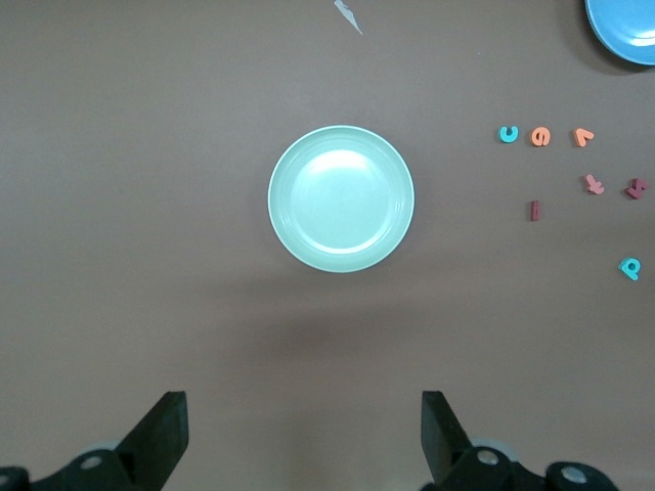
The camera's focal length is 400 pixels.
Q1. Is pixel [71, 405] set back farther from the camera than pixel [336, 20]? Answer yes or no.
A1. yes

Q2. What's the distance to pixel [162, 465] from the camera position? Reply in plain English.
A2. Pixel [162, 465] appears at a camera distance of 12.9 centimetres.

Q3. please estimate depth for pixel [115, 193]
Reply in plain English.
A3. The distance between the camera and pixel [115, 193] comes out to 55.3 centimetres.

